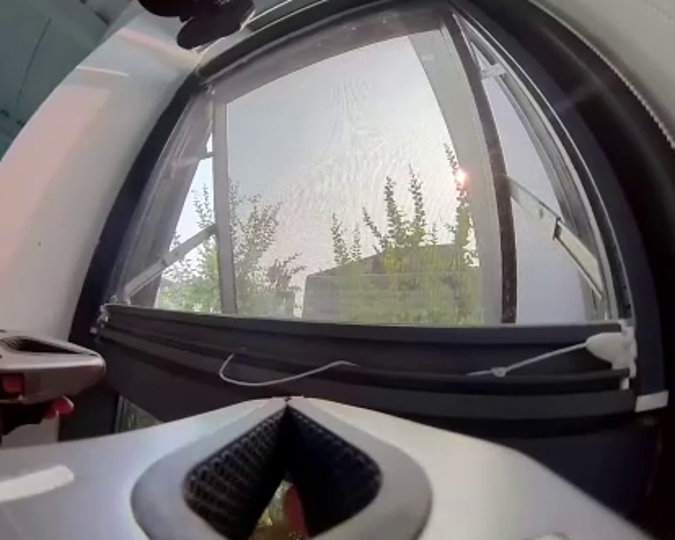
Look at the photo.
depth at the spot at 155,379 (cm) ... 22.9
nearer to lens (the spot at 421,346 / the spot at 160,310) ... spot at 421,346
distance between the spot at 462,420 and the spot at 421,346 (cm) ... 5.4
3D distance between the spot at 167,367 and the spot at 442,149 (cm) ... 60.4
